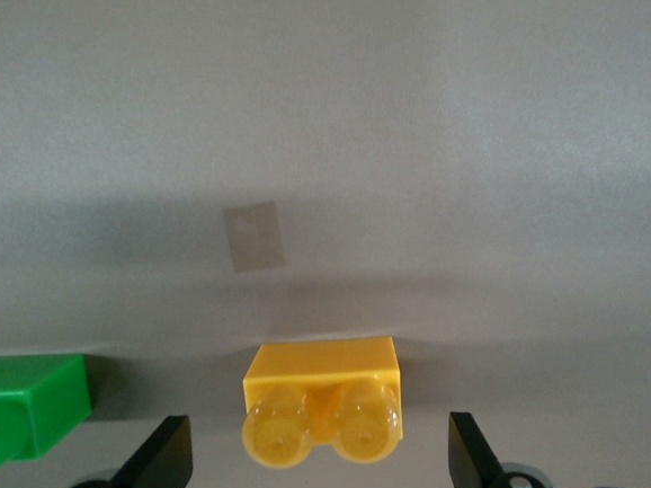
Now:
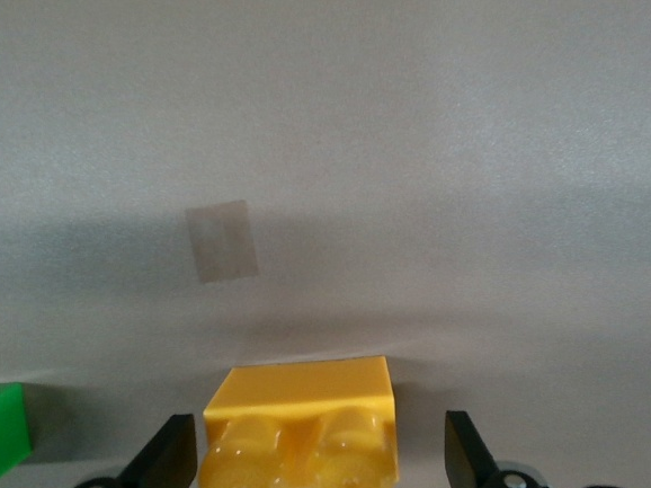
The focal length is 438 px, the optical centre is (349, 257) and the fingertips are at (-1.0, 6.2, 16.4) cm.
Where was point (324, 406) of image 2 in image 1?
[342, 377]
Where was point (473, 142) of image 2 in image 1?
[473, 137]
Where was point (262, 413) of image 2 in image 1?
[291, 381]
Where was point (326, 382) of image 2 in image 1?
[342, 357]
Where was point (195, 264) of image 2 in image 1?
[230, 256]
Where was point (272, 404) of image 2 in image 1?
[298, 374]
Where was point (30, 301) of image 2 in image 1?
[88, 282]
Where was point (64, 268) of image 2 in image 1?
[116, 253]
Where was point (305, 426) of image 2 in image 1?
[327, 392]
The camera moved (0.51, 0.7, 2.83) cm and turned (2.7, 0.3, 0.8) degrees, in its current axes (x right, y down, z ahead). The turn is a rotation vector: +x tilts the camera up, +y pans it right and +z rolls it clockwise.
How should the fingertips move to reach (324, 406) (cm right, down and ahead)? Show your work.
Match in image 1: (342, 377)
Lens distortion: small
Without the rotation = (342, 377) rotated by (-2.7, -0.3, -0.8) degrees = (341, 400)
Shift in x = 341 - 324 = 17 px
Pixels from centre = 341 - 349 = -8 px
Depth = (focal length × move right - pixels from centre × move ahead) / shift = (438 × 0.51 - (-8) × 2.83) / 17 = (223.38 - (-22.64)) / 17 = 246.02 / 17 = 14.5 cm
Right of the camera = (x - centre x) × depth / focal length = (324 - 349) × 14.5 / 438 = -0.8 cm
Down from the camera = (y - centre y) × depth / focal length = (406 - 257) × 14.5 / 438 = 4.9 cm
Offset = (right, down, depth) - fingertips = (-0.8, 4.9, 14.5) - (-1.0, 6.2, 16.4) = (0.2, -1.3, -1.9) cm
Between the fingers? maybe
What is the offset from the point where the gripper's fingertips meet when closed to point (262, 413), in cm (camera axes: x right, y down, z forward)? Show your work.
Match in image 1: (291, 381)
Lens distortion: small
Without the rotation = (291, 381) rotated by (-2.7, -0.3, -0.8) degrees = (290, 405)
Shift in x = 290 - 262 = 28 px
Pixels from centre = 290 - 349 = -59 px
Depth = (focal length × move right - pixels from centre × move ahead) / shift = (438 × 0.51 - (-59) × 2.83) / 28 = (223.38 - (-166.97)) / 28 = 390.35 / 28 = 13.9 cm
Right of the camera = (x - centre x) × depth / focal length = (262 - 349) × 13.9 / 438 = -2.8 cm
Down from the camera = (y - centre y) × depth / focal length = (413 - 257) × 13.9 / 438 = 5.0 cm
Offset = (right, down, depth) - fingertips = (-2.8, 5.0, 13.9) - (-1.0, 6.2, 16.4) = (-1.8, -1.2, -2.5) cm
Between the fingers? maybe
